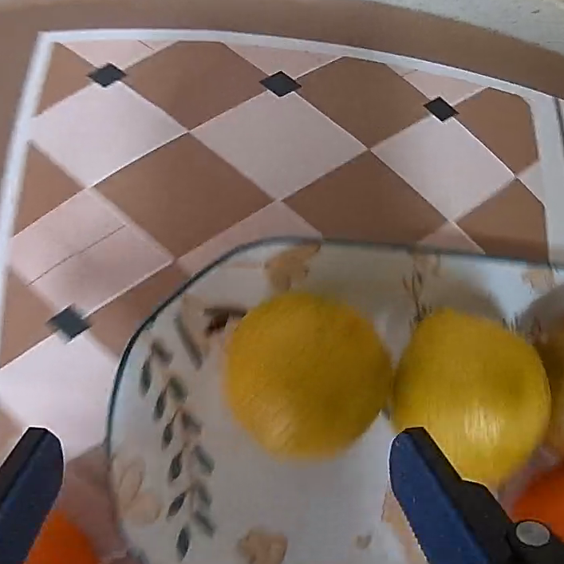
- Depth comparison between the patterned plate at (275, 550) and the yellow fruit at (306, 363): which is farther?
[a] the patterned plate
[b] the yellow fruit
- [a]
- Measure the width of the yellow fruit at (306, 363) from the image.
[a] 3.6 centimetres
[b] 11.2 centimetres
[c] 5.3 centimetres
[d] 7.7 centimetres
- [c]
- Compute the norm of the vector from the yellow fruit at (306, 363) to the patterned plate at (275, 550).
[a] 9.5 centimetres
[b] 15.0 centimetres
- [a]
